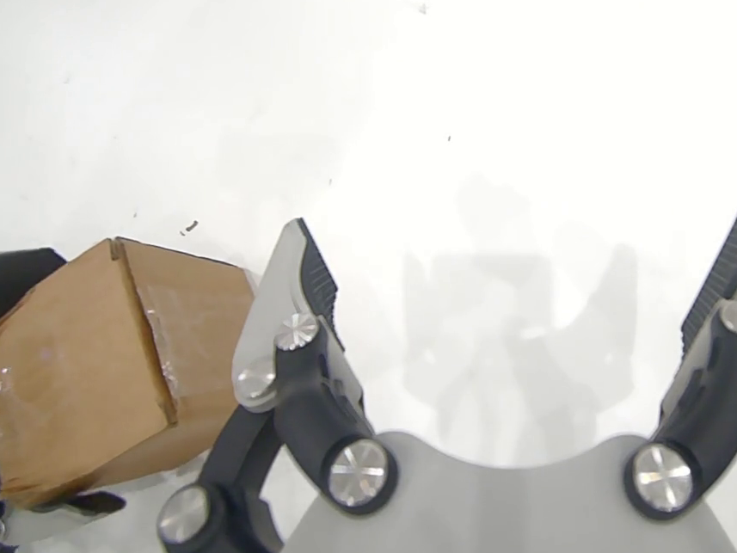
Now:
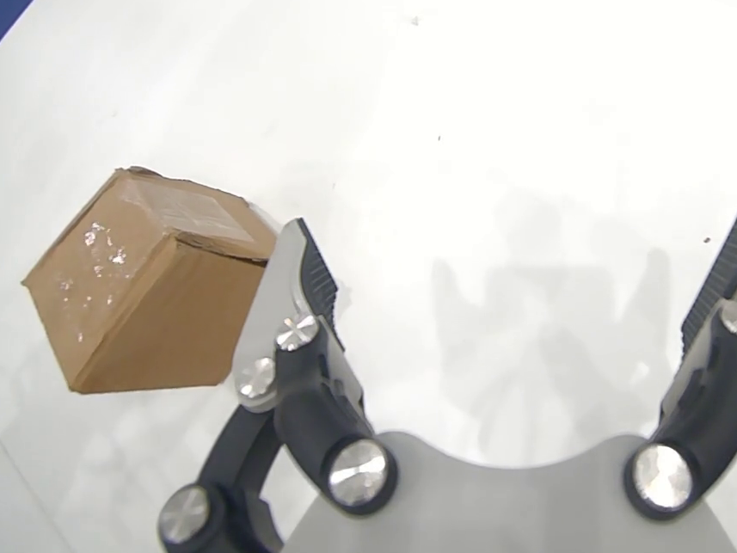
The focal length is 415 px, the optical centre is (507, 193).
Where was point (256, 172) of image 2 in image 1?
[239, 160]
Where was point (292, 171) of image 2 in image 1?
[282, 162]
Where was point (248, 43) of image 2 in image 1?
[230, 13]
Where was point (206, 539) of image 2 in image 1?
on the gripper
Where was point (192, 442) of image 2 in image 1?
hidden
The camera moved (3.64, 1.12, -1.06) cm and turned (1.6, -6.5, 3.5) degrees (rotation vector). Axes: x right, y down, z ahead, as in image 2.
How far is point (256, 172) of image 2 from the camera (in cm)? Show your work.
Same point in image 1: (239, 160)
Lens distortion: too large to triangulate
Estimated depth ≈ 28.7 cm
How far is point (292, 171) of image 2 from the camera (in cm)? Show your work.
Same point in image 1: (282, 162)
Lens distortion: too large to triangulate
Estimated depth ≈ 28.2 cm
